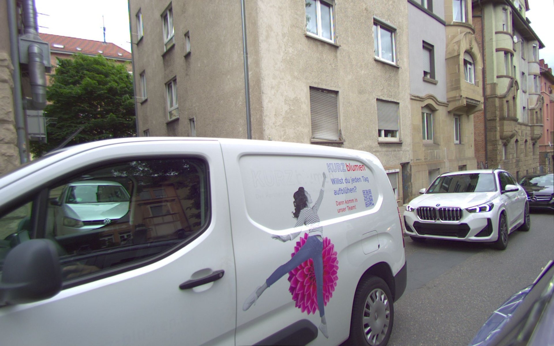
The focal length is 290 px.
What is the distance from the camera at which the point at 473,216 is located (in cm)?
548

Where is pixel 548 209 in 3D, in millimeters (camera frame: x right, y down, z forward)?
(10379, 1448, 10821)

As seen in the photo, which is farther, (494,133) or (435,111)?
(494,133)

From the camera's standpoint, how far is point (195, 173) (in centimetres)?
159

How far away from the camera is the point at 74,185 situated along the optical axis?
1271 mm

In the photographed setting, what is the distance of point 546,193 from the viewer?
1020 centimetres

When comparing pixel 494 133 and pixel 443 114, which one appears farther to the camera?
pixel 494 133

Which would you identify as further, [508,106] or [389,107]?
[508,106]

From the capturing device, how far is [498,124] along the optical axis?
71.3 ft

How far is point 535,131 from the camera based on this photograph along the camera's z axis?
98.1ft

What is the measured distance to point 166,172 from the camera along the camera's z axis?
4.87 feet

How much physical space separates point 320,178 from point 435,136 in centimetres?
1572

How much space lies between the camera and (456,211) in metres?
5.64

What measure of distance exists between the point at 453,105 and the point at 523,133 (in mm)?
17324

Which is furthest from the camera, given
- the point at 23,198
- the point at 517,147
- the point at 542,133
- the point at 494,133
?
the point at 542,133

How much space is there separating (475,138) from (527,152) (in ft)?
48.2

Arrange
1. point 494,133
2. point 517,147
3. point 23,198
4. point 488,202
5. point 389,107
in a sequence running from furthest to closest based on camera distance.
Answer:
point 517,147
point 494,133
point 389,107
point 488,202
point 23,198

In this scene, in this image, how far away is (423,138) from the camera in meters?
13.7

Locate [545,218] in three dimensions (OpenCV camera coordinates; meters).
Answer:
(8.53, 1.46, 8.97)

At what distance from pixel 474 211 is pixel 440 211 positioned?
78 centimetres

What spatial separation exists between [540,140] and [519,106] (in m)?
9.84

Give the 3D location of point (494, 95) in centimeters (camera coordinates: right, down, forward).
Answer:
(1681, -547, 2176)

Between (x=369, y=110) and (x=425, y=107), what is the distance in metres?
5.59
